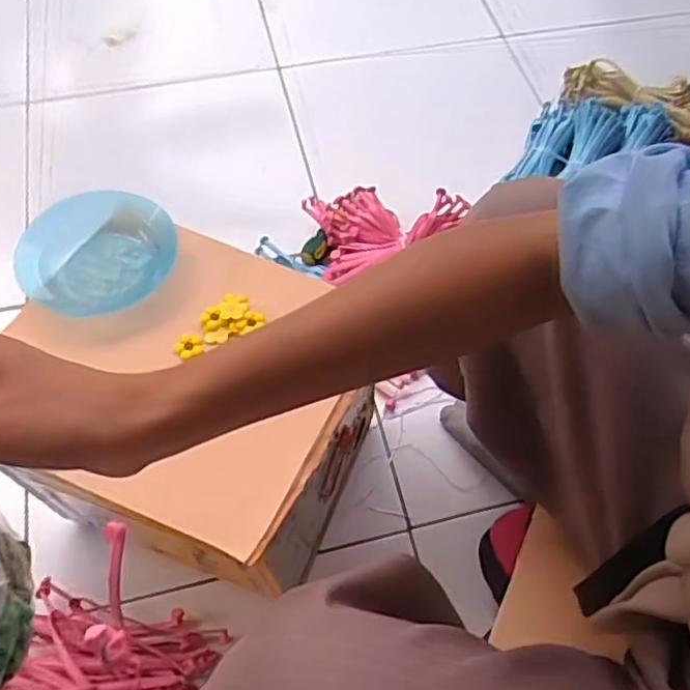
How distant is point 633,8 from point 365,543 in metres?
1.40

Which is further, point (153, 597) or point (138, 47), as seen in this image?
point (138, 47)

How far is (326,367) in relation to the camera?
0.999 feet

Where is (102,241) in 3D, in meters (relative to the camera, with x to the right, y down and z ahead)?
(-0.209, -0.089, 0.586)

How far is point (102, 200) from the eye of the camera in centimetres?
58.1

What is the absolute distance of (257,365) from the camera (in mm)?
286

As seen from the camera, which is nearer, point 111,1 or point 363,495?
point 363,495

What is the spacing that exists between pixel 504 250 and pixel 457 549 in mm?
470

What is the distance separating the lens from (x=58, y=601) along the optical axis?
0.66 m

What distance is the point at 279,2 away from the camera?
1.27 metres

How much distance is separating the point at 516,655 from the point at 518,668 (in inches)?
0.46

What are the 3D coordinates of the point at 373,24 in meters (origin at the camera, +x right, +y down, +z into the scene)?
(0.061, -0.669, 1.399)

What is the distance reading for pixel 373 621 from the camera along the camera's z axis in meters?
0.30

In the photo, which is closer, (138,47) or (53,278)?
(53,278)

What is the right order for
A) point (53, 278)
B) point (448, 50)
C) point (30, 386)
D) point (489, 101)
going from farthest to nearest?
point (489, 101)
point (448, 50)
point (53, 278)
point (30, 386)

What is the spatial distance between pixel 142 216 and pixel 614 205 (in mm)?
426

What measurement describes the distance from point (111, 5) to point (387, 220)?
83.2cm

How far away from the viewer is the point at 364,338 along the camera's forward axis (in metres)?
0.31

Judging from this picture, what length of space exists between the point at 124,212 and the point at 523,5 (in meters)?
1.17

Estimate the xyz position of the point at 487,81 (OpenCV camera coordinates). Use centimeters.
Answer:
(25.5, -47.0, 118.0)

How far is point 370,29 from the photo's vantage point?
4.633ft

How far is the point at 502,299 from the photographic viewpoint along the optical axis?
32.2 cm

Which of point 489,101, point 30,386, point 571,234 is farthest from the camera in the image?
point 489,101
